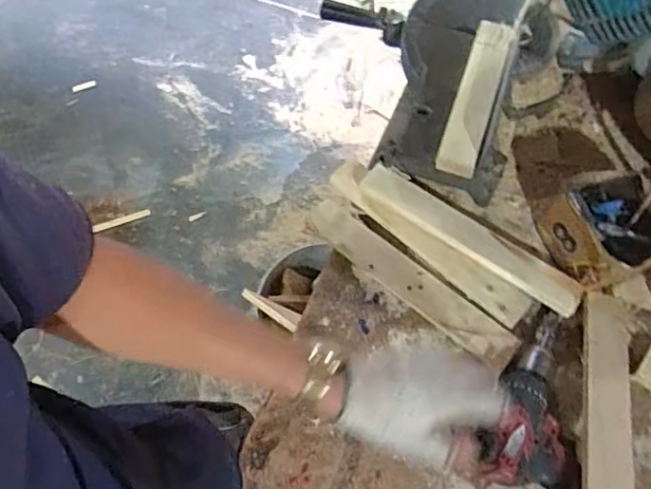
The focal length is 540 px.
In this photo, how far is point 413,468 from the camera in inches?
22.62

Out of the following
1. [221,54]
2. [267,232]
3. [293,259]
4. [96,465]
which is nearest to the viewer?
[96,465]

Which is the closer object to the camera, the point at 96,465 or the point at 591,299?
the point at 96,465

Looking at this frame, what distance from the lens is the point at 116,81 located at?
1.644m

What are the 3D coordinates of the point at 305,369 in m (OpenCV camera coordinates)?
(-0.016, 0.101, 0.437)

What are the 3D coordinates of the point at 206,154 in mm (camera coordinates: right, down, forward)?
(-342, -259, 1562)

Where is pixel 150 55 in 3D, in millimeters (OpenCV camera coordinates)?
(-547, -590, 1698)

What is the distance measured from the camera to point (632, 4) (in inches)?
15.62

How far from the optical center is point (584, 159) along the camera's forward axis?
701 millimetres

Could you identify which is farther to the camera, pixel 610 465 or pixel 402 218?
pixel 402 218

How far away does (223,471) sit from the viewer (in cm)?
51.2

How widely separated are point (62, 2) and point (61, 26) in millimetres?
88

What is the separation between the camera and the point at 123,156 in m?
1.562

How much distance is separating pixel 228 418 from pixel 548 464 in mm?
344

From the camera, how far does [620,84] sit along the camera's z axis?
28.79 inches

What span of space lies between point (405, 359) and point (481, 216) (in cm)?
29.6

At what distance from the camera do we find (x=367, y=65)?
1.600 metres

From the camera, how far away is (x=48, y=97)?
5.361 ft

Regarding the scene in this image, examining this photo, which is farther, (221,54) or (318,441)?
(221,54)

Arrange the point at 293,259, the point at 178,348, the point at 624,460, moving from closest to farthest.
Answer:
the point at 178,348 < the point at 624,460 < the point at 293,259

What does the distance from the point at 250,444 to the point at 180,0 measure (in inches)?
61.88

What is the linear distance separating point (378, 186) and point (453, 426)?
1.046 ft

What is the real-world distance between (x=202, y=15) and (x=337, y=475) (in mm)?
1550
